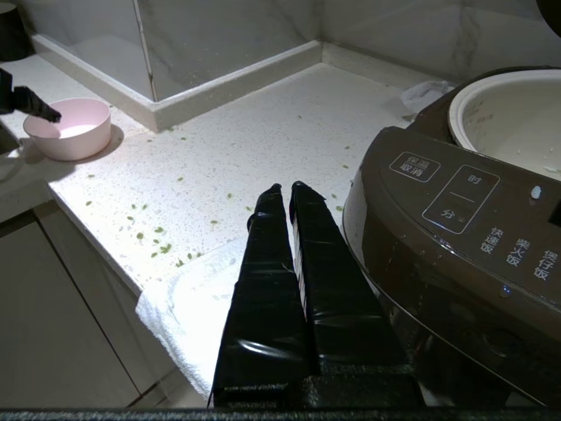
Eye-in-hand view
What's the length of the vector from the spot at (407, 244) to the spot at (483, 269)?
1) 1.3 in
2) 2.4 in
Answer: 1) 1.3 in
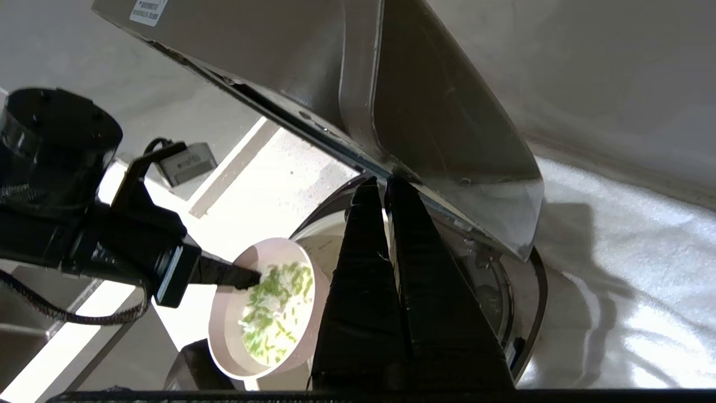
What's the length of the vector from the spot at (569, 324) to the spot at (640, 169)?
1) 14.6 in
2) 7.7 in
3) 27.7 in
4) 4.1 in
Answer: 2) 7.7 in
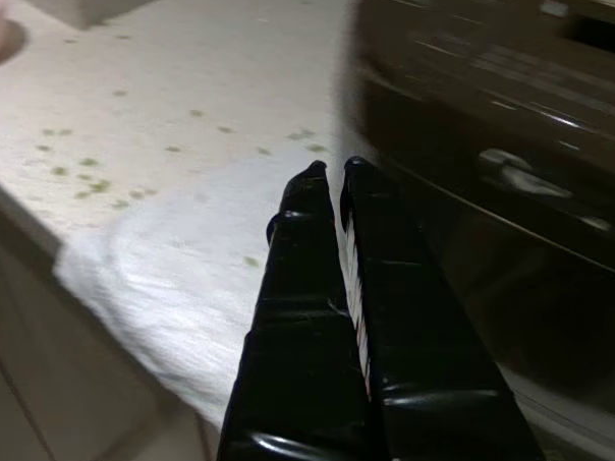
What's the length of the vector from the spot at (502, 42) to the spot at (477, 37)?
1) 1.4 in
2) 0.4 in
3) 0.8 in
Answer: 2) 0.4 in
